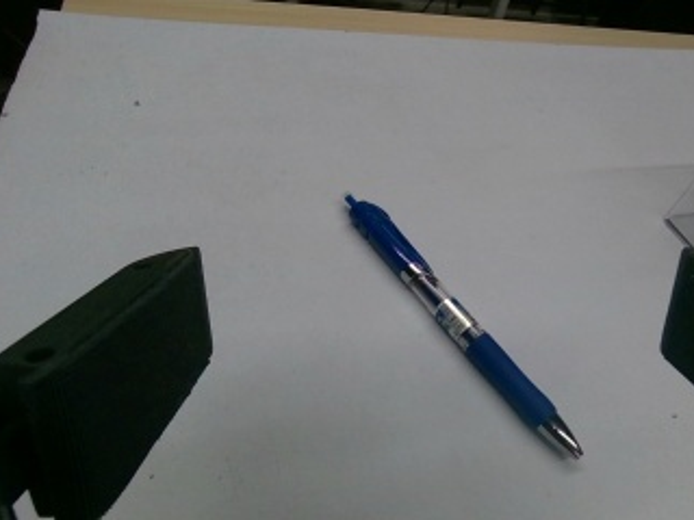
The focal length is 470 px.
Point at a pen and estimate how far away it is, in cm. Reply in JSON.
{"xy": [491, 360], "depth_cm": 18.1}
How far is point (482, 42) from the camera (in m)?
0.390
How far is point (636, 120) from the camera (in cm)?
35.6
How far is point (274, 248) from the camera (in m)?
0.208
